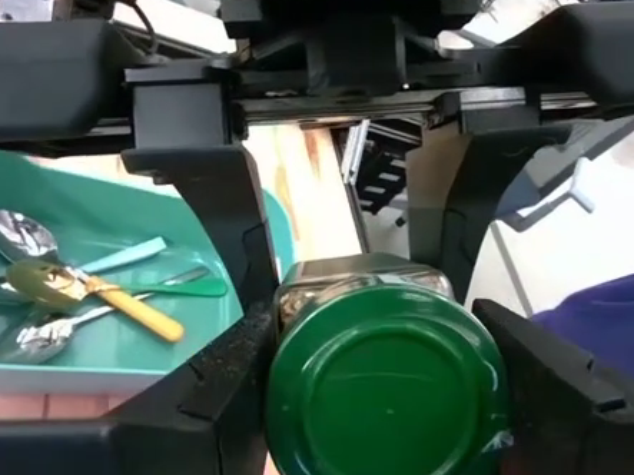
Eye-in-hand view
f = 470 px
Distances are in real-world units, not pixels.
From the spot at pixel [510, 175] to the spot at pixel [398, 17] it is 0.05 m.
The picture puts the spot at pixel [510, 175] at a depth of 0.12 m.
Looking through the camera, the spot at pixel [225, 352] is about 0.08 m away.
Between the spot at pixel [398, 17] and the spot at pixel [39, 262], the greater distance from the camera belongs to the spot at pixel [39, 262].
